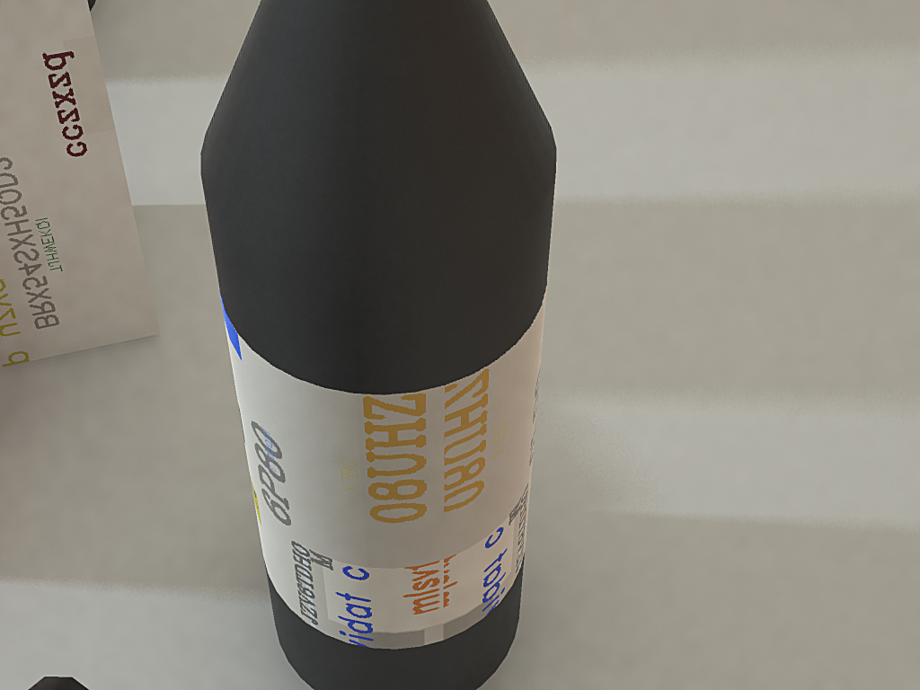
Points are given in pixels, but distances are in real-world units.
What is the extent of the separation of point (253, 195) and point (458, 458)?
86 mm

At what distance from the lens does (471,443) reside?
1.107 ft

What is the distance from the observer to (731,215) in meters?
0.568

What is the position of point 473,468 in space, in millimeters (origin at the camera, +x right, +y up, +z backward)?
(3, -29, -346)

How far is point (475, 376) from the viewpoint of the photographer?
0.320 m

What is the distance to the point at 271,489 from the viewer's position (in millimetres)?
363

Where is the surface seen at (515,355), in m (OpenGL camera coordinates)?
(0.012, -0.002, -0.327)

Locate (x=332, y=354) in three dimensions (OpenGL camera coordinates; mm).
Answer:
(-27, -2, -306)

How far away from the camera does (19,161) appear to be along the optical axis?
17.68 inches

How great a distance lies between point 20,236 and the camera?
1.546 feet

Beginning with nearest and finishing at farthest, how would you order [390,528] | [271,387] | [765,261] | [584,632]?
[271,387], [390,528], [584,632], [765,261]

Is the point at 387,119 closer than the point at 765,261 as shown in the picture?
Yes

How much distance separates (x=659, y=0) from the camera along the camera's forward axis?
2.161 ft

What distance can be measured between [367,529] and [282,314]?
73 millimetres

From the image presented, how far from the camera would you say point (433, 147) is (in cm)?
27.8

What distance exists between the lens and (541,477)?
48.5 cm

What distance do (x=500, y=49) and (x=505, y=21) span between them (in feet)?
1.213

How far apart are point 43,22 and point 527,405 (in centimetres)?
18.3

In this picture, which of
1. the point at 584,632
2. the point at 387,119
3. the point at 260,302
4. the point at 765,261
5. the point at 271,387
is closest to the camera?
the point at 387,119

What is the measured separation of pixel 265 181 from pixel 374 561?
0.387 feet

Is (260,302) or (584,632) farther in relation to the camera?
(584,632)

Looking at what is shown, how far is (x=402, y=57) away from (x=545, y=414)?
9.80 inches
